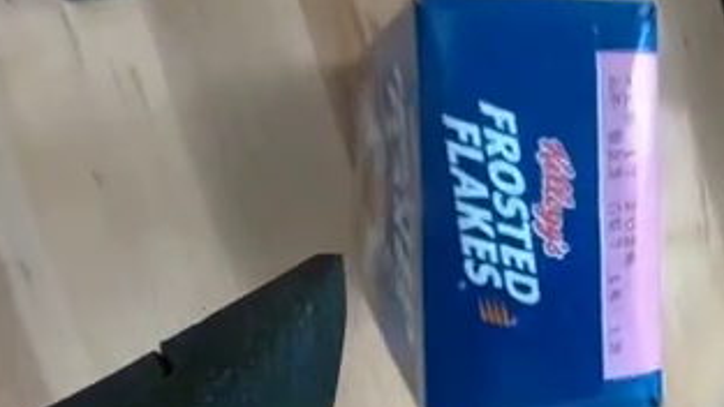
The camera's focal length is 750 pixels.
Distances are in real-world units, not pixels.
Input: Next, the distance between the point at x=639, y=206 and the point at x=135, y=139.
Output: 0.159 m
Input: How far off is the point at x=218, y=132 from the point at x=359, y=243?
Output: 0.054 m
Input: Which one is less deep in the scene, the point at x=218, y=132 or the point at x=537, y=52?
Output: the point at x=537, y=52
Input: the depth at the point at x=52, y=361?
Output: 0.236 m
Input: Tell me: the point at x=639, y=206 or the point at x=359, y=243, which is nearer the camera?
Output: the point at x=639, y=206
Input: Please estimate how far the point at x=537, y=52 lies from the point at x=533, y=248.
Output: 0.031 m
